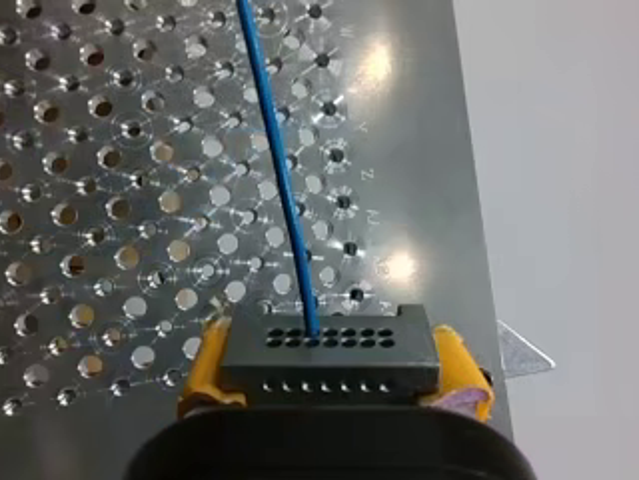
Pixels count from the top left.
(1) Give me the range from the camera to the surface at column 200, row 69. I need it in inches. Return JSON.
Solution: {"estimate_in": 9.6}
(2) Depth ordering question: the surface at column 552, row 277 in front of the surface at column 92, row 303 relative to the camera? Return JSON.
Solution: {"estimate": false}
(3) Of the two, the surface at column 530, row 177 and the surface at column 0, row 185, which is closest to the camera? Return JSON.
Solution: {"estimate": "surface at column 0, row 185"}
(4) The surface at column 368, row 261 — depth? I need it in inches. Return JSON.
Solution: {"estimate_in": 10.1}
